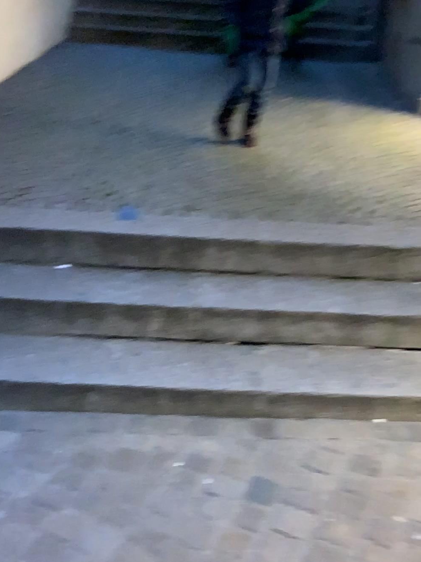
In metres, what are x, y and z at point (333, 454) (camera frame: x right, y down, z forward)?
(0.36, 0.51, 1.99)

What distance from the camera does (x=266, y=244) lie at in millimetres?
2586

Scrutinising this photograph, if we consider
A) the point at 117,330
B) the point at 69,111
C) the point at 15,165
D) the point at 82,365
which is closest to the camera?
the point at 82,365

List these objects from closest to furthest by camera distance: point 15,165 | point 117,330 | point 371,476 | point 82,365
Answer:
point 371,476 → point 82,365 → point 117,330 → point 15,165

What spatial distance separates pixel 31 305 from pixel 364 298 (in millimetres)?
1179

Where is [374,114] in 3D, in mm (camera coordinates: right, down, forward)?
(1120, -1135, 4733)

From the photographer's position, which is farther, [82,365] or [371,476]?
[82,365]

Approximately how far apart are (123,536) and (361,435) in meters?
0.84

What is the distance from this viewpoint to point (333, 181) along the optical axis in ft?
10.9

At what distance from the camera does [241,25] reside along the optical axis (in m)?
3.72

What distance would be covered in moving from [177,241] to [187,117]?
2.04 metres

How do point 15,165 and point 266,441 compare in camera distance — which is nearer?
point 266,441

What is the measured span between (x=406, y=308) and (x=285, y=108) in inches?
106

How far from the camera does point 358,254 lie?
2.63 meters

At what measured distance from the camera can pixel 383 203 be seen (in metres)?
3.06

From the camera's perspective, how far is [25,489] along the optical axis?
1766 millimetres

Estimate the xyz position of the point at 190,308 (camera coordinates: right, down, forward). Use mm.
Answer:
(-70, 95, 2349)

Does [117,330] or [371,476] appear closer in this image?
[371,476]

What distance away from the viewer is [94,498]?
175 cm

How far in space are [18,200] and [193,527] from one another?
162 cm

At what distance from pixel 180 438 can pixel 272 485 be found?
33 cm

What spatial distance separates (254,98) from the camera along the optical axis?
3.90 m

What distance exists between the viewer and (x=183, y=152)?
3622 mm
